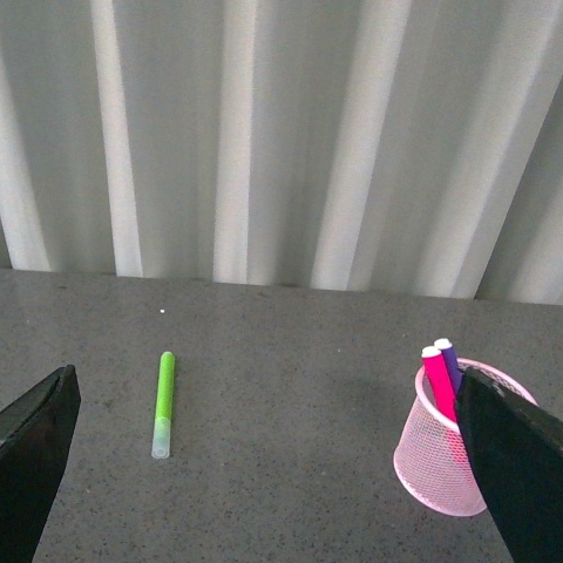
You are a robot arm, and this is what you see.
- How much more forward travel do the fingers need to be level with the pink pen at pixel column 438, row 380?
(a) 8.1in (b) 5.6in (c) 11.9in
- (a) 8.1in
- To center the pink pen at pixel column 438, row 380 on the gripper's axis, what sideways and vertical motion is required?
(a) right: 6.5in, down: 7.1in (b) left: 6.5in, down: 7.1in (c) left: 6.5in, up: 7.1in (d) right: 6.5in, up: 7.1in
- (a) right: 6.5in, down: 7.1in
